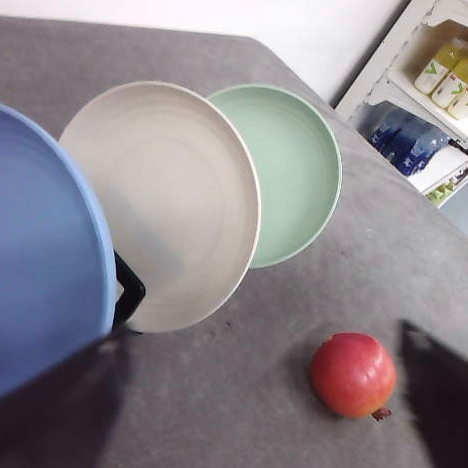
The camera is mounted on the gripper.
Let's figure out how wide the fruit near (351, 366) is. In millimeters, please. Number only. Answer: 82
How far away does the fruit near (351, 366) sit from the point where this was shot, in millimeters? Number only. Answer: 433
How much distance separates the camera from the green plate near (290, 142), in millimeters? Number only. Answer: 510
